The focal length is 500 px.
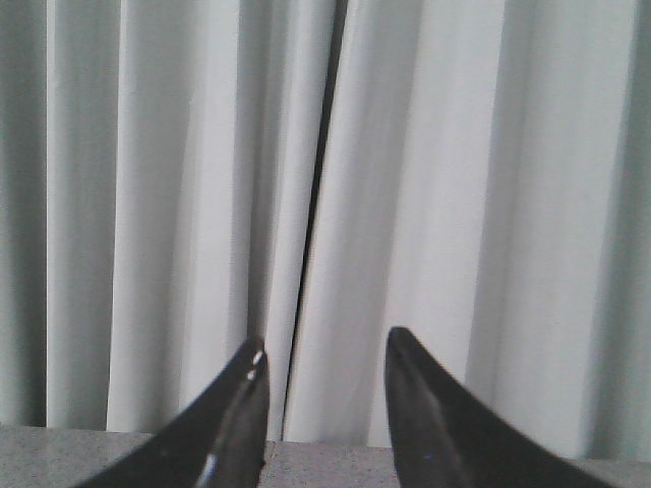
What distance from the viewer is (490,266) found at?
2.189 feet

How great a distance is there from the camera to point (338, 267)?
658 mm

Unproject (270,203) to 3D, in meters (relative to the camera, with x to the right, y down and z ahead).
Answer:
(-0.070, -0.038, 0.667)

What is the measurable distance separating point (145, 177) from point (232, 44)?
203mm

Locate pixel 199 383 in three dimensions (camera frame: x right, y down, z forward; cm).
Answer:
(-16.8, 20.8, 69.0)

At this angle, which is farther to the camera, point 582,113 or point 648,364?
point 648,364

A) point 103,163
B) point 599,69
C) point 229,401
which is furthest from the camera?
point 103,163

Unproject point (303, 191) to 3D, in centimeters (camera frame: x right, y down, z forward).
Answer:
(-2.4, -5.2, 64.4)

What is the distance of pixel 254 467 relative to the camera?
90 millimetres

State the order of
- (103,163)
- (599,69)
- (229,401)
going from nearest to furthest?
(229,401) < (599,69) < (103,163)

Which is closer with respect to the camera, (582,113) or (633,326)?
(582,113)

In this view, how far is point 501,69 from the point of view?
0.61 meters

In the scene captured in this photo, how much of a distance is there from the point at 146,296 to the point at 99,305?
89mm

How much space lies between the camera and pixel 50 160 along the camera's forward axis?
0.65 meters

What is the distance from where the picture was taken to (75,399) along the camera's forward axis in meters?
0.71

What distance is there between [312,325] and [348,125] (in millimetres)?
264

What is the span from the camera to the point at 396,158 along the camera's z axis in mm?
665

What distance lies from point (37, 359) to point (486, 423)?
787mm

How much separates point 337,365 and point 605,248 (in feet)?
1.25

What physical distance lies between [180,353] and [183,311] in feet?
0.20

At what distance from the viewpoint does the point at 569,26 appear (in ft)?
2.05

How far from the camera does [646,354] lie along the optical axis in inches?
26.80

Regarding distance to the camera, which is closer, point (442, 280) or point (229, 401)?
point (229, 401)
